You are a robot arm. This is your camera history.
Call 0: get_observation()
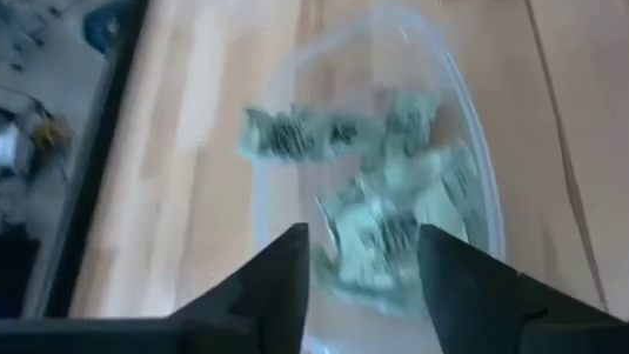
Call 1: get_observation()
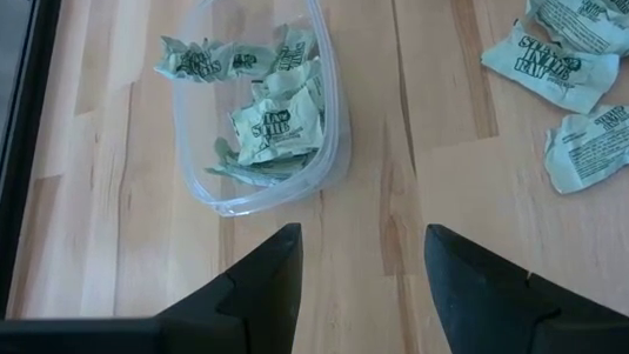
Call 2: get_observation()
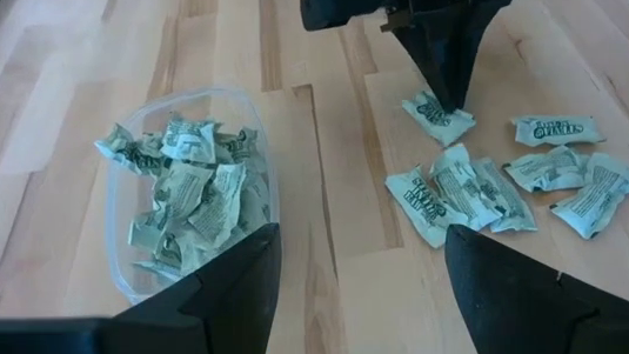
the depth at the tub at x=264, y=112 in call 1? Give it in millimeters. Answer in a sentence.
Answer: From the lens, the tub at x=264, y=112 in call 1 is about 197 mm away.
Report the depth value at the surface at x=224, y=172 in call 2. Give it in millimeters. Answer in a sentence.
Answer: From where the picture was taken, the surface at x=224, y=172 in call 2 is about 212 mm away.
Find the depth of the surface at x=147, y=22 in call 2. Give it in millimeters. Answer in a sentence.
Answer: Relative to the camera, the surface at x=147, y=22 in call 2 sits at a depth of 393 mm.
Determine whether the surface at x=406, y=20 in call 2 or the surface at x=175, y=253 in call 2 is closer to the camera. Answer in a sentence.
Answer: Of the two, the surface at x=406, y=20 in call 2 and the surface at x=175, y=253 in call 2, the one nearest the camera is the surface at x=175, y=253 in call 2.
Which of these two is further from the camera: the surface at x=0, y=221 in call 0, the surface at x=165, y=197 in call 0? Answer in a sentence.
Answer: Given the surface at x=0, y=221 in call 0 and the surface at x=165, y=197 in call 0, the farther one from the lens is the surface at x=0, y=221 in call 0.
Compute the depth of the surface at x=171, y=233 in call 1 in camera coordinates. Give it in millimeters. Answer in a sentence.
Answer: The depth of the surface at x=171, y=233 in call 1 is 265 mm.
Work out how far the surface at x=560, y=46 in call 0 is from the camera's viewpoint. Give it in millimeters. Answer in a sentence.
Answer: Measured from the camera, the surface at x=560, y=46 in call 0 is 165 mm away.
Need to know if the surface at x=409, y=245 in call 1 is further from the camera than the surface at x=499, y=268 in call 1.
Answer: Yep.
